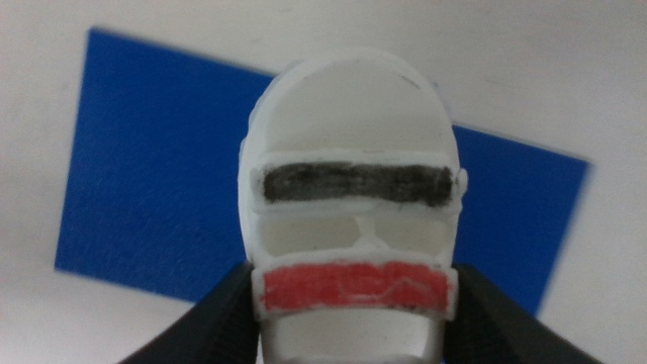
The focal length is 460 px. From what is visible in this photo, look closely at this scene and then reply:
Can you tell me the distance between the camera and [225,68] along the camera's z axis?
0.17 m

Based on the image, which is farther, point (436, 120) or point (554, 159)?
point (554, 159)

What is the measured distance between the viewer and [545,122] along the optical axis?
0.18 m

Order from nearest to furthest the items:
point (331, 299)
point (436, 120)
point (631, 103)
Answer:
point (331, 299) < point (436, 120) < point (631, 103)

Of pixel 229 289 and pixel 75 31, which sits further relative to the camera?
pixel 75 31

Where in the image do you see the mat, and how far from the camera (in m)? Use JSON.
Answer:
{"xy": [152, 173], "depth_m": 0.176}

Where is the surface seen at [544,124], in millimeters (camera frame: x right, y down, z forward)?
(90, -23, 181)

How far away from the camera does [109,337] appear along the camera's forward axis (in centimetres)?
18.6

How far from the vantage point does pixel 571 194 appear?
7.32 inches

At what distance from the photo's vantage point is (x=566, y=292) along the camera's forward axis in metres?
0.19

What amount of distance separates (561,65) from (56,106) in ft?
0.63

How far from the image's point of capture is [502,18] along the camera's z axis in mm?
174

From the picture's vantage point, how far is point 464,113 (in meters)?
0.18

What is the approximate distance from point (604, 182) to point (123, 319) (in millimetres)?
202

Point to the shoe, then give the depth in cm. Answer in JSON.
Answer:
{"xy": [348, 202], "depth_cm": 9.5}

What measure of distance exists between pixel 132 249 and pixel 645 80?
0.699 ft

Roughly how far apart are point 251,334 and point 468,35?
0.13 metres

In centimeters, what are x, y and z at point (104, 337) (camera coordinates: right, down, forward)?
(-8.6, 6.2, 18.6)

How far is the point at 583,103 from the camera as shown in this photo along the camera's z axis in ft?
0.59
